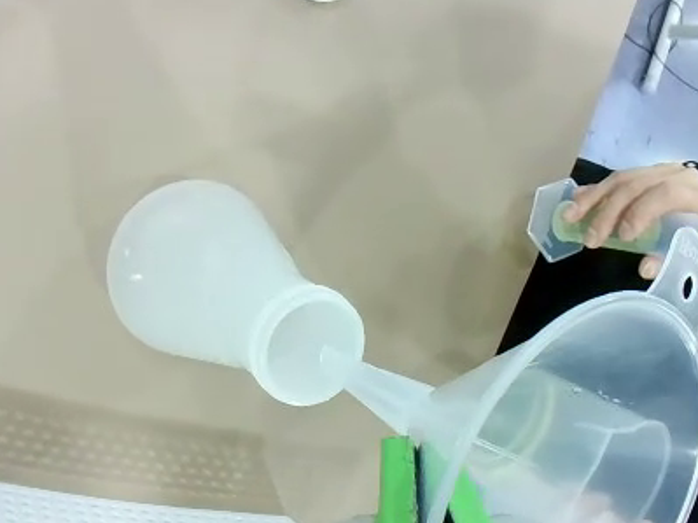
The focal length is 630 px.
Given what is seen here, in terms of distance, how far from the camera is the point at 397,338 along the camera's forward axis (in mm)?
475

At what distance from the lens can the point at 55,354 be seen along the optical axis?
0.345 m

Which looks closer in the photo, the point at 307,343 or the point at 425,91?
the point at 307,343

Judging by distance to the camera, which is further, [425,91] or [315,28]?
[425,91]

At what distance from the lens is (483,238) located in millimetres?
500

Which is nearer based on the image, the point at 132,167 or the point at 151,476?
the point at 132,167

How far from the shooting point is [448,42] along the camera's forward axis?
446mm

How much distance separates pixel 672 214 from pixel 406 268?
196 millimetres

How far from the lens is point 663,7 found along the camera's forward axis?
6.664ft

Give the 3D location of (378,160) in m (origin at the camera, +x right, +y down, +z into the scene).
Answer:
(0.020, -0.071, 0.435)

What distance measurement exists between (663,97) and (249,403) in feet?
7.289

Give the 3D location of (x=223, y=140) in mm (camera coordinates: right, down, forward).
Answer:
(-77, -74, 377)

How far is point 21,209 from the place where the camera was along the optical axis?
1.054 ft

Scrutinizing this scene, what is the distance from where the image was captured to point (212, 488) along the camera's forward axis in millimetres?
416

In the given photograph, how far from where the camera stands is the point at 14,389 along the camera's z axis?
0.334 meters

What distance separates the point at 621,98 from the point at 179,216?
2003 mm

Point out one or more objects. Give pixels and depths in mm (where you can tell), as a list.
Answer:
- flask [216, 287]: 273 mm
- clear funnel [593, 418]

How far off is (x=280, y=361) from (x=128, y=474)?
0.698 ft
